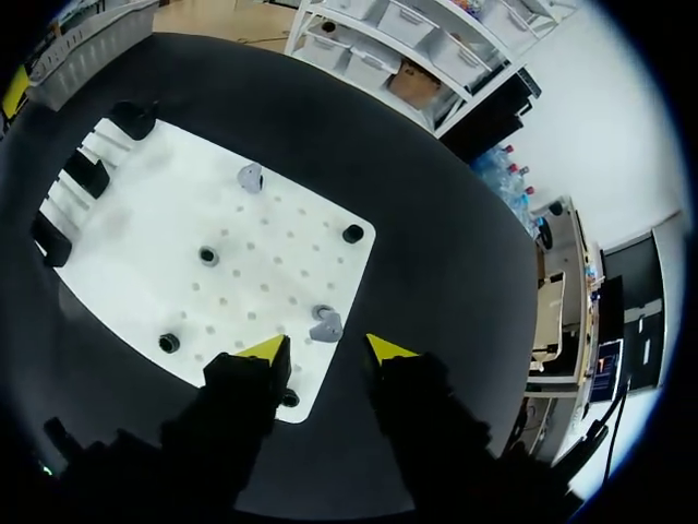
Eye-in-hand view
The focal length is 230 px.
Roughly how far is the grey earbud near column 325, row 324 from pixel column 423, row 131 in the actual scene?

11.1 in.

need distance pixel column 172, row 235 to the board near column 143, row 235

0.9 in.

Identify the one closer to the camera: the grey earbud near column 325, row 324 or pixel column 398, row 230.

The grey earbud near column 325, row 324.

